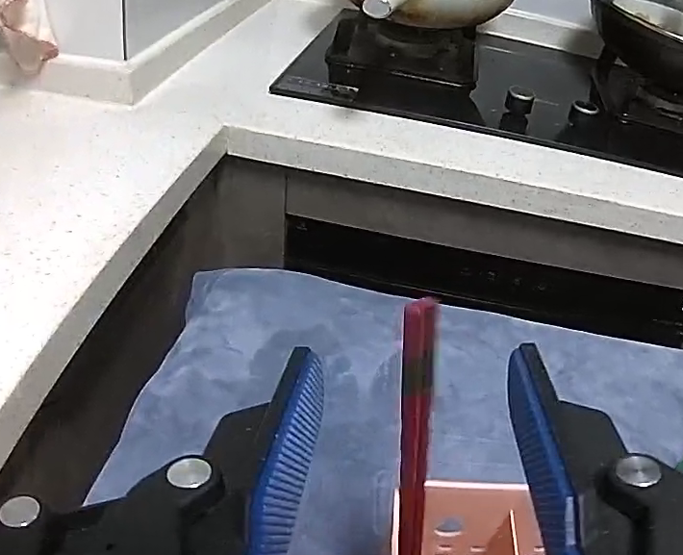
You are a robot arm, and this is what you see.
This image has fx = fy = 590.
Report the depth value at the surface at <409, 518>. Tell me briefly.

The camera is 10.4 inches from the surface at <409, 518>.

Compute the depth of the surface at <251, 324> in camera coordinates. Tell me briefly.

I'd estimate 20.8 inches.

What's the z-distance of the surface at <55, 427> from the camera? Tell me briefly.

18.3 inches from the camera.

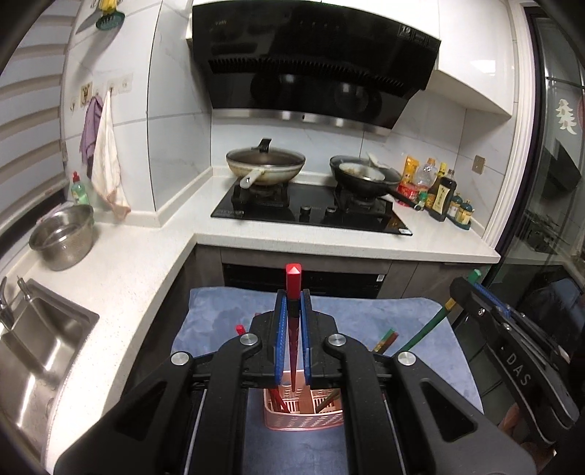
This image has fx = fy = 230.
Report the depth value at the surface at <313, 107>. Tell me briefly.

The camera is 36.0 inches from the surface at <313, 107>.

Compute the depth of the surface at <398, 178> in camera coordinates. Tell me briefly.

I'd estimate 33.8 inches.

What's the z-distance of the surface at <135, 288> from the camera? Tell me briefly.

17.0 inches from the camera.

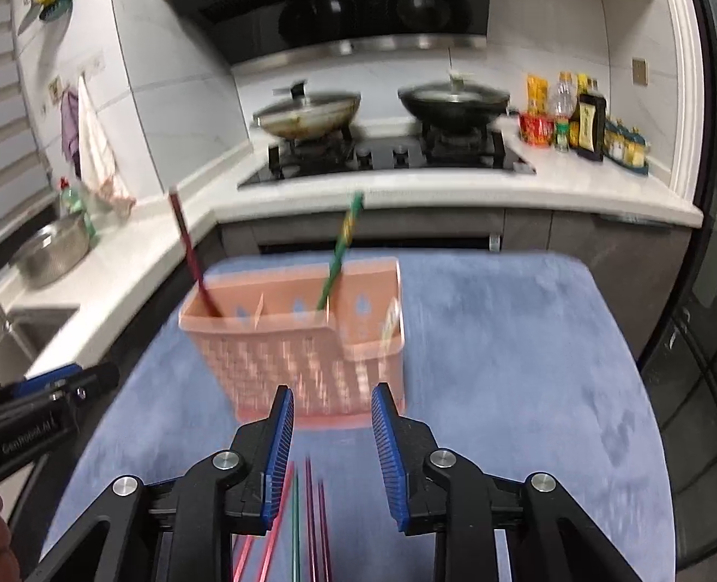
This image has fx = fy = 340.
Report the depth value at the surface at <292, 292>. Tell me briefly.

The camera is 12.0 inches from the surface at <292, 292>.

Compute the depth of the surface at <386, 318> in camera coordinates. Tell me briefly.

I'd estimate 12.1 inches.

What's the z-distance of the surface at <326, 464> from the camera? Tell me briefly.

11.6 inches from the camera.

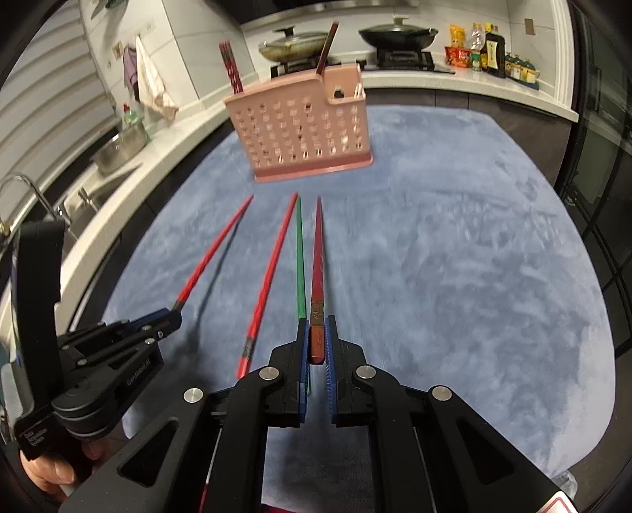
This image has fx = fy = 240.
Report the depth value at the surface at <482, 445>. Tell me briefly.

The camera is 1.7 inches from the surface at <482, 445>.

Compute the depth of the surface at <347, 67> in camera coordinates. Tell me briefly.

I'd estimate 10.2 inches.

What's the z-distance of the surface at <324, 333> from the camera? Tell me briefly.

4.7 inches from the camera.

